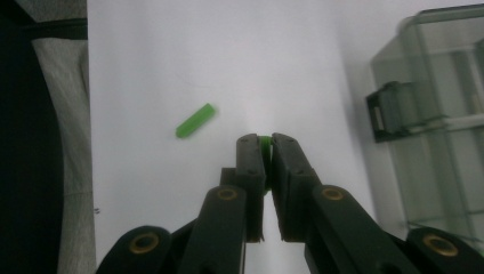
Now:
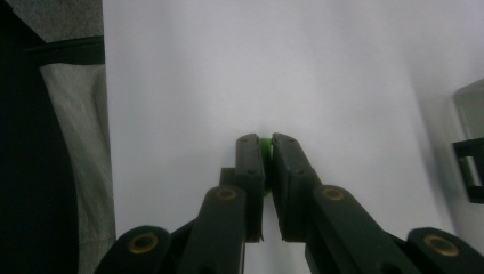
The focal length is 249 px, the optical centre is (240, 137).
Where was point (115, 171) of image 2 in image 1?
[94, 116]
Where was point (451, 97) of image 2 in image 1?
[369, 64]
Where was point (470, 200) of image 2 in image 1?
[376, 141]
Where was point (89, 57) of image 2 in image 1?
[77, 32]
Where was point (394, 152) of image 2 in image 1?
[322, 105]
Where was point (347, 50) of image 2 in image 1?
[289, 23]
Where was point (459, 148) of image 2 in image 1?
[370, 101]
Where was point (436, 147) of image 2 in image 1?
[356, 103]
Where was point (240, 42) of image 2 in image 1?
[201, 14]
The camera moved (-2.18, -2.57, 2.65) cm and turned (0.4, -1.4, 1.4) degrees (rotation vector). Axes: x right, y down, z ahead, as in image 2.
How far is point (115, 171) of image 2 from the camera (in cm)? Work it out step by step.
In image 1: (94, 116)
Lens distortion: small
Corrected for the turn = (94, 116) rotated by (-0.4, 1.4, -1.4) degrees = (102, 121)
Shift in y = 121 - 171 = -50 px
Pixels from centre = 121 - 137 = -16 px
Depth = (focal length * move down - pixels from centre * move ahead) / shift = (249 * (-2.57) - (-16) * 2.65) / (-50) = (-639.93 - (-42.4)) / (-50) = -597.53 / (-50) = 12.0 cm
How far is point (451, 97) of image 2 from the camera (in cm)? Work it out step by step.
In image 1: (369, 64)
Lens distortion: small
Corrected for the turn = (369, 64) rotated by (-0.4, 1.4, -1.4) degrees = (375, 62)
Shift in x = 375 - 451 = -76 px
Pixels from centre = 375 - 240 = 135 px
Depth = (focal length * move right - pixels from centre * move ahead) / shift = (249 * (-2.18) - 135 * 2.65) / (-76) = (-542.82 - 357.75) / (-76) = -900.57 / (-76) = 11.8 cm
